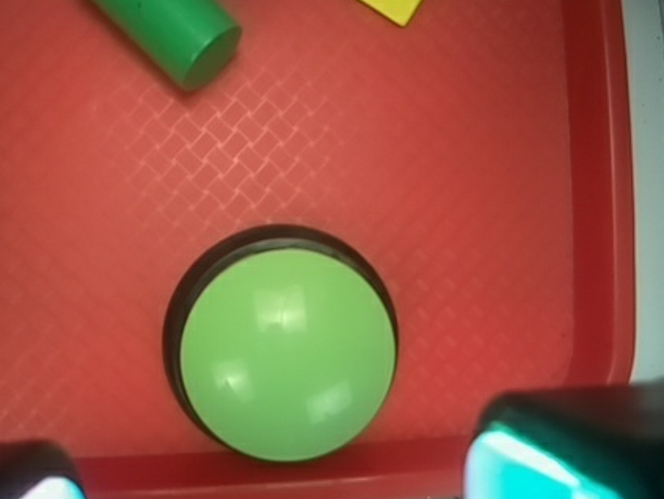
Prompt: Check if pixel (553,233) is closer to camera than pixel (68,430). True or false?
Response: False.

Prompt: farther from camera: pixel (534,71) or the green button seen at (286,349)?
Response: The farther one is pixel (534,71).

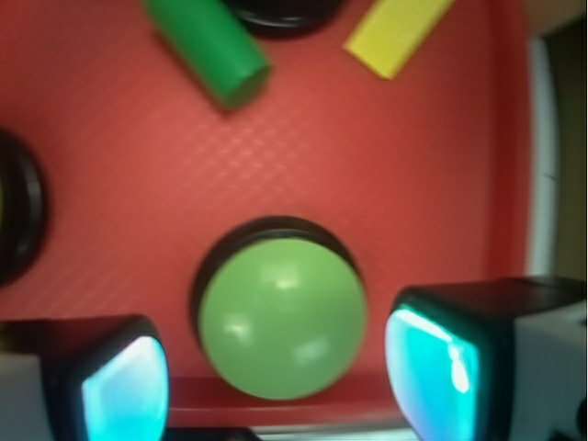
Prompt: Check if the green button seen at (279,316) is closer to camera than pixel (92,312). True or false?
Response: True.

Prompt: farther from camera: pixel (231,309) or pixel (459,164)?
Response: The farther one is pixel (459,164).

